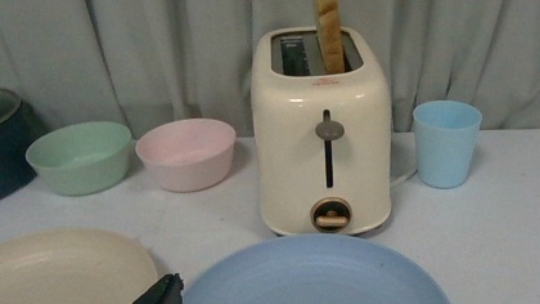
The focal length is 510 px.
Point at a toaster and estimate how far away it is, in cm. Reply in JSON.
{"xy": [320, 123], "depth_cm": 44.3}
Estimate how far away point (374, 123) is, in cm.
46.1
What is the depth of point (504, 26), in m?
0.627
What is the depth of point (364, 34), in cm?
61.6
